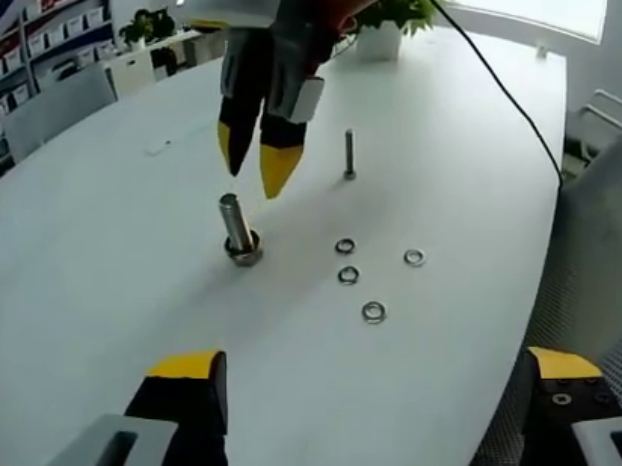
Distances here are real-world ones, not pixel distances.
The distance from the spot at pixel (255,177) to the spot at pixel (154,145) is 0.26 m.
The z-distance from the camera to the spot at pixel (378,394) is 0.19 m.
Measured from the camera, the spot at pixel (281,371) is 0.21 m away.
Of the spot at pixel (126,346) and the spot at pixel (154,145), the one nearer the lens is the spot at pixel (126,346).
Between the spot at pixel (255,177) and the spot at pixel (209,101), the more distant from the lens is the spot at pixel (209,101).
Looking through the camera, the spot at pixel (530,26) is about 1.50 m away.
